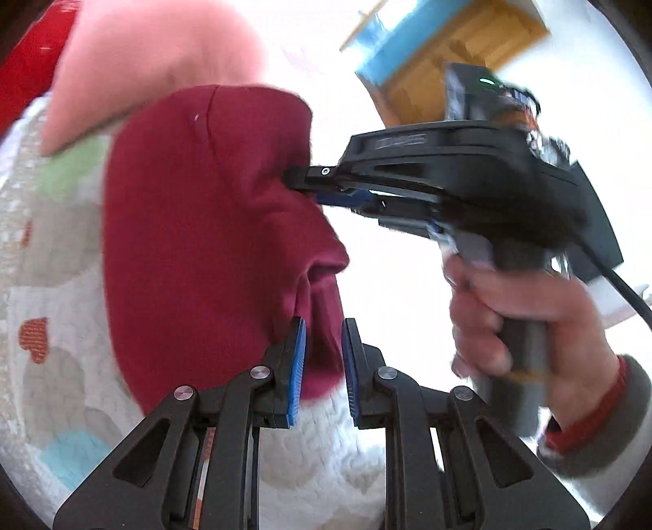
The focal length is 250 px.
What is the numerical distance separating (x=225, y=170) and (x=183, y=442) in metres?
0.138

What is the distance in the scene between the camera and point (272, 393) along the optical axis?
0.073m

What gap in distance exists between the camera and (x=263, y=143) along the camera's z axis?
0.444ft

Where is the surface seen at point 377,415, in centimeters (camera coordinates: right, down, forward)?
(1.7, 4.5, 6.6)

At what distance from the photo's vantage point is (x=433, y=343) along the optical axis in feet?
1.206

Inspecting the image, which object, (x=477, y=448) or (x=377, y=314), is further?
(x=377, y=314)

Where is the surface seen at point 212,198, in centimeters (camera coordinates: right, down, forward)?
(-6.5, -4.0, 13.4)

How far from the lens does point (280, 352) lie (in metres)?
0.093

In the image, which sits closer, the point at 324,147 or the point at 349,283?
the point at 349,283

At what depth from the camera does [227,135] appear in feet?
0.427

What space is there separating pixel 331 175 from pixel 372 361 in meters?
0.094

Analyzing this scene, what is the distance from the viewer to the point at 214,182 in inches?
5.33

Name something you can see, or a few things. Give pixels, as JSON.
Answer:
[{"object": "lifted maroon garment", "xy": [196, 228]}, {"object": "patterned quilt", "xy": [61, 253]}]

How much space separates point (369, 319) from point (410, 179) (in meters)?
0.241

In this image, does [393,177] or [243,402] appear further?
[393,177]

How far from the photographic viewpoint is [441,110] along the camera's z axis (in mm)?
2018

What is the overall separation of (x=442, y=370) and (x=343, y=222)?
290 millimetres

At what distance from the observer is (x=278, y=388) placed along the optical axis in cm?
7.4
